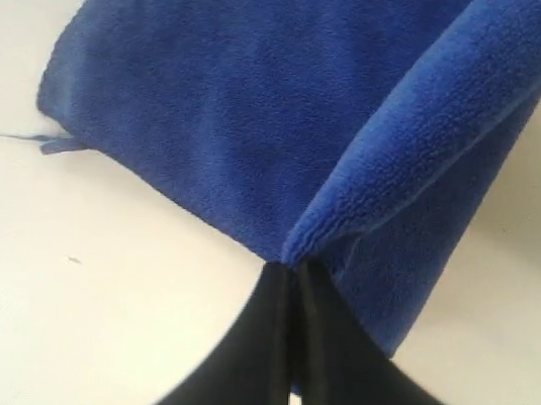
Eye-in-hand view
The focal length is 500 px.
Prompt: distance from camera to the point at 296,163? Measure in cm. Roughly is fine. Format: JSON
Response: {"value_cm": 22}

Prompt: the depth at the point at 183,149? Measure in cm. Roughly is fine. Format: JSON
Response: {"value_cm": 23}

Prompt: What's the z-distance of the point at 465,323 from the camera? Measure in cm. Roughly is fine. Format: JSON
Response: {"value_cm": 23}

Prompt: Estimate the camera's range to the point at 99,49. Measure in cm. Roughly is fine. Format: JSON
Response: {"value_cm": 23}

Prompt: Are the camera and the point at 419,327 separated by more than 60 cm? Format: JSON
Response: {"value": false}

Prompt: What's the distance from my viewpoint to the point at 55,79? Measure in cm. Roughly is fine. Format: JSON
Response: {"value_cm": 25}

Prompt: So how far away from us is the point at 316,135 in this picture? Measure in cm. Roughly is fine. Format: JSON
Response: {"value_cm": 22}

